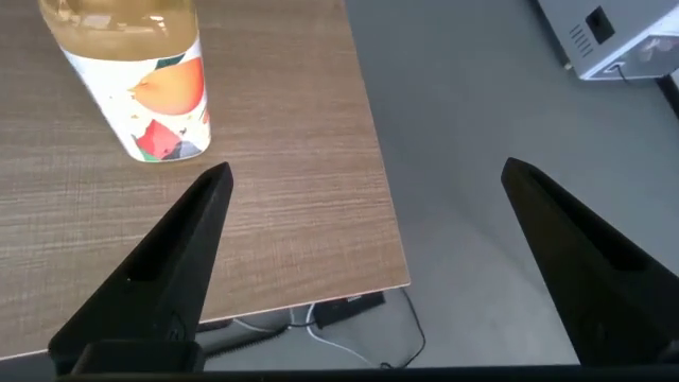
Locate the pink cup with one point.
I can't see the pink cup here.
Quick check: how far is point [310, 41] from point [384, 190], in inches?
Estimated: 6.8 inches.
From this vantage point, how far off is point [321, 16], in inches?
That's 14.7 inches.
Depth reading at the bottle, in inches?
Estimated at 6.5 inches.
